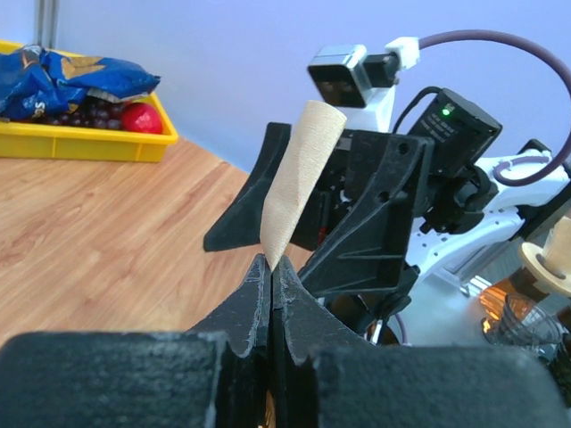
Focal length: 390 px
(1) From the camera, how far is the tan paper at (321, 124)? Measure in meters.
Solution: approx. 0.134 meters
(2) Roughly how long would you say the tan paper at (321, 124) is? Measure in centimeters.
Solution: approx. 5.4 centimeters
